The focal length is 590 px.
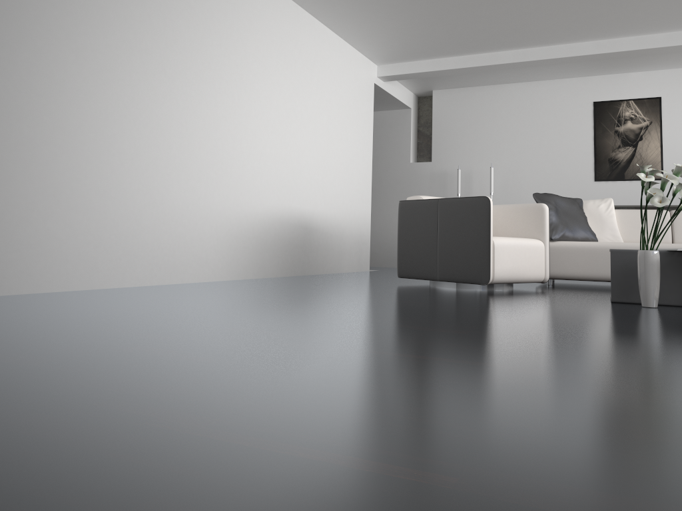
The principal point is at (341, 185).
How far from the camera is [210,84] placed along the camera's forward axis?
426 centimetres

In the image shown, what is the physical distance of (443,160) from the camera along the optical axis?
808 cm

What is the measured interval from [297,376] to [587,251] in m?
4.24

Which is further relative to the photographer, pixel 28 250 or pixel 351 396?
pixel 28 250

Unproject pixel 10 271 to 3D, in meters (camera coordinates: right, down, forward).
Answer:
(-1.60, 0.42, 2.84)

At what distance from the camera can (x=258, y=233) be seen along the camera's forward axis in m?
4.79

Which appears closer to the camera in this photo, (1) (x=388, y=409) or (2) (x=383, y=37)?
(1) (x=388, y=409)

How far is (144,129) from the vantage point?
144 inches

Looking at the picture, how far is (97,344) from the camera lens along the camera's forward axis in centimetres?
158

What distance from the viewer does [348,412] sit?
101 cm

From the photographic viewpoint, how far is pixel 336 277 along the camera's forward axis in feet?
17.2

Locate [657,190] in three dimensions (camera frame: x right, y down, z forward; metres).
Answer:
(1.70, 0.03, 3.15)

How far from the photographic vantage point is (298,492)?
0.68 meters

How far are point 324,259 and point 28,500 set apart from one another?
205 inches

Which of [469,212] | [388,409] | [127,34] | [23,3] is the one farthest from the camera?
[469,212]

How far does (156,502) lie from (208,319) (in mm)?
1573

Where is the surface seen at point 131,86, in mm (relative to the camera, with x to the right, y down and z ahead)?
(-1274, -599, 3568)

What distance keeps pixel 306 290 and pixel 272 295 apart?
440 millimetres

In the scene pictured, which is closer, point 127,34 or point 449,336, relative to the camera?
point 449,336

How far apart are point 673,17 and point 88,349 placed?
5.82 m

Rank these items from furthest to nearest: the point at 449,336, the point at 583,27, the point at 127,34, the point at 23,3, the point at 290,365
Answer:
the point at 583,27 > the point at 127,34 > the point at 23,3 > the point at 449,336 > the point at 290,365

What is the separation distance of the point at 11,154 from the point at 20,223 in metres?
0.34

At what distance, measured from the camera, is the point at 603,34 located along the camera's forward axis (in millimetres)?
5966
